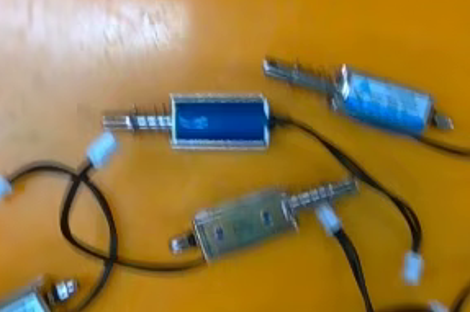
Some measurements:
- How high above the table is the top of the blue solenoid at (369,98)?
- Its top is 16 mm up.
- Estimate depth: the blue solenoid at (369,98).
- Around 194 mm.
